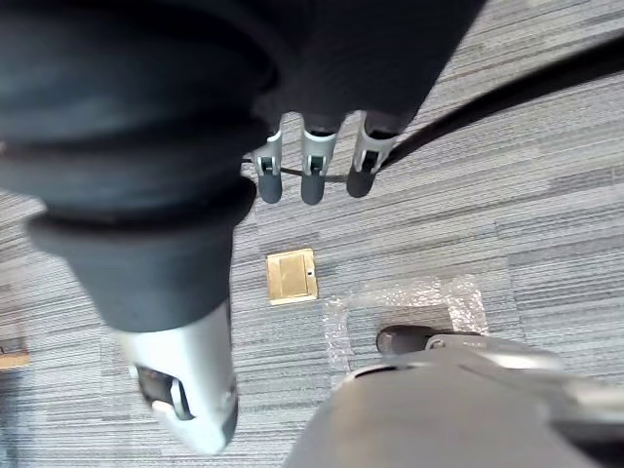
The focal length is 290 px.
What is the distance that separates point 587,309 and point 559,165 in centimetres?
26.7

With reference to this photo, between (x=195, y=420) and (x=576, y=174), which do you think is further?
(x=576, y=174)

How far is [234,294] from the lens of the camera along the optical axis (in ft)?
2.352

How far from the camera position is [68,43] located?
3.8cm

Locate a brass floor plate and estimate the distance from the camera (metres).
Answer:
(290,277), 0.676 metres

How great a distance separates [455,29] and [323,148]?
8.8cm

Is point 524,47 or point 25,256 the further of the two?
point 25,256

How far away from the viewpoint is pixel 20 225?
1061mm

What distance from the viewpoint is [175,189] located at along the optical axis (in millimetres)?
49

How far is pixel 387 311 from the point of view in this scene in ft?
1.952

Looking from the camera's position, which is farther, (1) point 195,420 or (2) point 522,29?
(2) point 522,29

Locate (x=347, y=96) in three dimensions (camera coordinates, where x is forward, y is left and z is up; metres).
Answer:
(0.070, -0.010, 0.035)

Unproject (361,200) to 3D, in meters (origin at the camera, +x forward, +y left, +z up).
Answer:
(0.659, -0.130, 0.100)

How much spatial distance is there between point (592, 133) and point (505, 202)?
0.201 m

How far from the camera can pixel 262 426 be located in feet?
2.077

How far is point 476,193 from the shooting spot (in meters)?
0.587

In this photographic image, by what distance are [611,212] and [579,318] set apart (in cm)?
19.9

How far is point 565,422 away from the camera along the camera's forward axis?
11.2 centimetres
